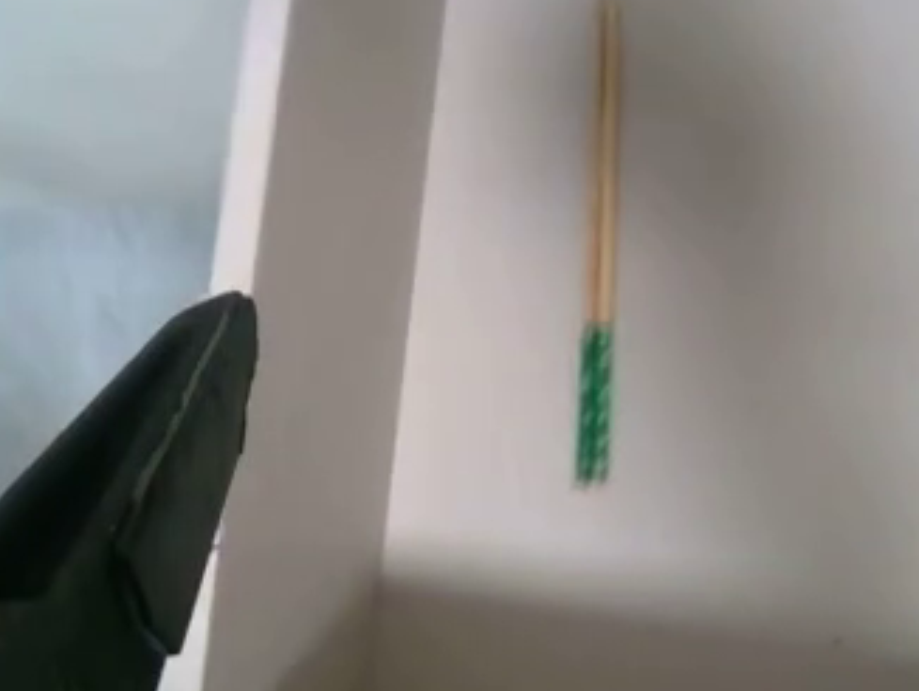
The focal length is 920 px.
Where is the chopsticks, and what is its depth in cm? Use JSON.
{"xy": [604, 238], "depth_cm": 43.0}
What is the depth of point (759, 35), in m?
0.414
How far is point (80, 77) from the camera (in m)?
0.544
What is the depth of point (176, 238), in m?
0.963
